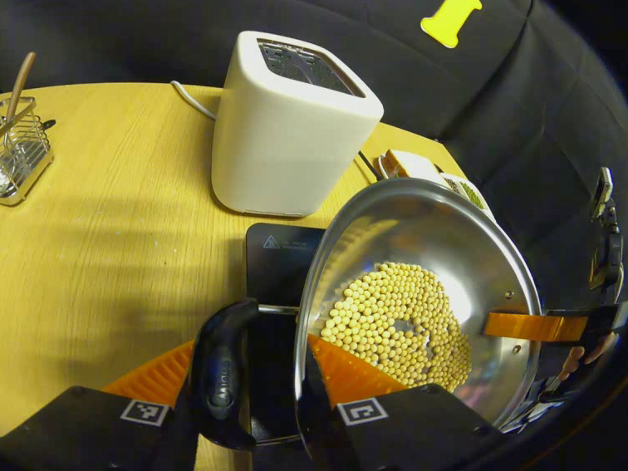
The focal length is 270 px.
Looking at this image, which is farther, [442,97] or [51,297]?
[442,97]

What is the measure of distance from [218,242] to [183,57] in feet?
1.376

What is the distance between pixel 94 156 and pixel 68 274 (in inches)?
6.95

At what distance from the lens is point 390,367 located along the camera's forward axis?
0.180 metres

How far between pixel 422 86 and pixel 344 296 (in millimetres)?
590

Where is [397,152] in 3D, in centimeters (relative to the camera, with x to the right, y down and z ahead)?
(13.8, -14.3, 38.9)

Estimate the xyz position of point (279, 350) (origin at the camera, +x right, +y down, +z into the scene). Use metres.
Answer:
(-0.018, 0.081, 0.151)

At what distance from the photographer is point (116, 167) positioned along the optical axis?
235 mm

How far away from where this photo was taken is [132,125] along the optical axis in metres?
0.277

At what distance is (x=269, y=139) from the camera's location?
186 mm

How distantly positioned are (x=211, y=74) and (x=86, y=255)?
440 millimetres

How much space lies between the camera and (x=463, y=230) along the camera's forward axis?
238mm

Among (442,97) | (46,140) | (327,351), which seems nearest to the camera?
(327,351)

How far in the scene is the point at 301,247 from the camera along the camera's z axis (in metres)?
0.211

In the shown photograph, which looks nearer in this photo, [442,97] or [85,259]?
[85,259]

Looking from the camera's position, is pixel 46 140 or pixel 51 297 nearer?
pixel 51 297

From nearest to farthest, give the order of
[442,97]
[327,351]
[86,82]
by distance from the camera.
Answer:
[327,351] < [86,82] < [442,97]

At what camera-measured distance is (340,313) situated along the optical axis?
0.613ft

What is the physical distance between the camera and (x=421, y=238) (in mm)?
241

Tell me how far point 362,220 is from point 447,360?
0.176m

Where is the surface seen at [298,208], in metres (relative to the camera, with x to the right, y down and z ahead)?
(-0.016, -0.032, 0.280)

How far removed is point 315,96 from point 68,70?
547mm

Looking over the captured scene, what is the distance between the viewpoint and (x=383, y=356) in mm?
183
